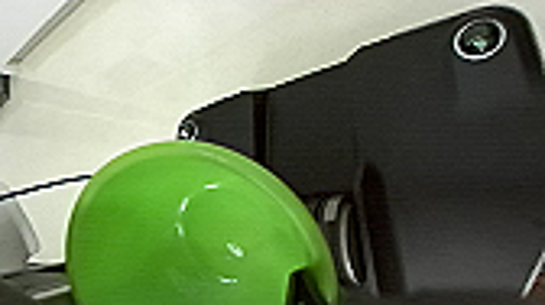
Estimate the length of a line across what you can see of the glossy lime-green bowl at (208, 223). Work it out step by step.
Physical size ≈ 11.8 cm
Opposite edges: (72, 223), (313, 223)
Size in the image = 313 − 72 = 241 px
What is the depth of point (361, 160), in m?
0.420
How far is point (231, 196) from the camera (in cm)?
14.8
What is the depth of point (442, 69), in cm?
39.6
